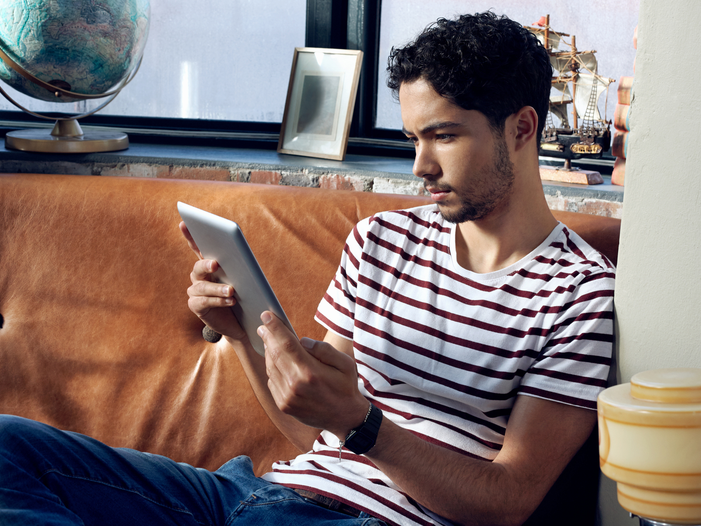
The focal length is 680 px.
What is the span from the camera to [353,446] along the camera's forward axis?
884mm

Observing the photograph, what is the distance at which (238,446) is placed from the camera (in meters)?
1.34

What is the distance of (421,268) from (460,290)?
3.5 inches

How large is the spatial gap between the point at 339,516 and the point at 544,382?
1.15ft

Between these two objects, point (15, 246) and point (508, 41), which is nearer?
point (508, 41)

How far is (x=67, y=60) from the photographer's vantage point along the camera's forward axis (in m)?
1.63

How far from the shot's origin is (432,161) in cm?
108

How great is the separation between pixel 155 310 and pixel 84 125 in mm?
925

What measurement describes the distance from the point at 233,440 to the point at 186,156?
75cm

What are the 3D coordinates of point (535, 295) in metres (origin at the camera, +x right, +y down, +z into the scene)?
(0.27, 0.05, 1.00)

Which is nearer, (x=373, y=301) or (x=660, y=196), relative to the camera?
(x=660, y=196)

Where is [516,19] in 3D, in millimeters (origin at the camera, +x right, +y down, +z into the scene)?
(406, -596, 1668)

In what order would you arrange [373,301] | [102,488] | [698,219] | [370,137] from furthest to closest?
[370,137], [373,301], [102,488], [698,219]

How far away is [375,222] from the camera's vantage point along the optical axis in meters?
1.19

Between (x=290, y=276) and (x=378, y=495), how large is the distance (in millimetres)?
507

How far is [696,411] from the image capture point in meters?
0.55

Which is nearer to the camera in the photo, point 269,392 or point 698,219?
point 698,219

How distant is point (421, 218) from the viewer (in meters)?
1.20

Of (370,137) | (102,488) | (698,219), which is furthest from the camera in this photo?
(370,137)

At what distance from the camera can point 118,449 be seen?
102 cm

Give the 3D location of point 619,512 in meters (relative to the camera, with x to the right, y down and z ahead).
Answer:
(0.35, 0.33, 0.90)

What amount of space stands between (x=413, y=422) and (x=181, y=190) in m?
0.71

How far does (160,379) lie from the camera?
1375 millimetres
